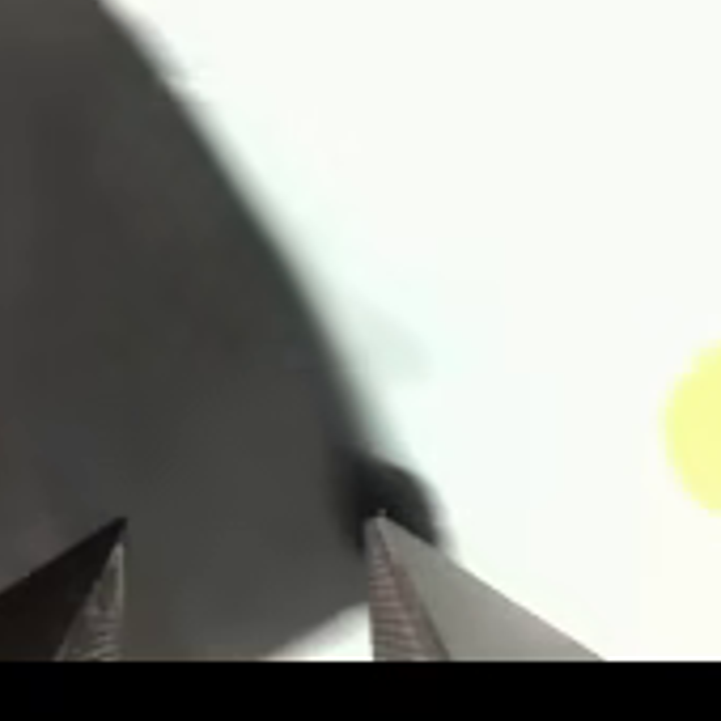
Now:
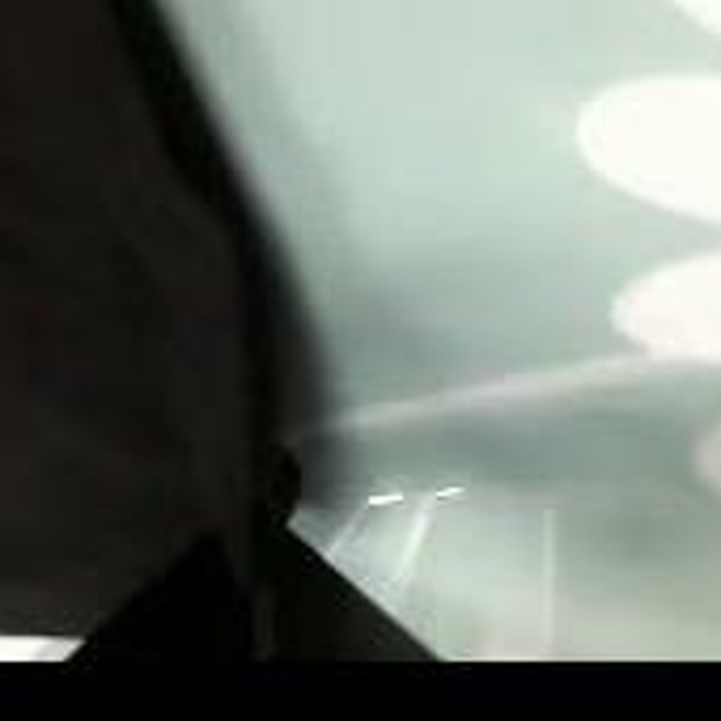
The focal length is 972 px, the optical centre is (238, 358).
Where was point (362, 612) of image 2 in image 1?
on the gripper
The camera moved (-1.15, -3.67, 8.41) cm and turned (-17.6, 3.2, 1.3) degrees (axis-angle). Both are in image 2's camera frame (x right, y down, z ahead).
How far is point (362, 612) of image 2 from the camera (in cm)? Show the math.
In image 1: it moves with the camera, so can't triangulate
Depth ≈ 14.6 cm
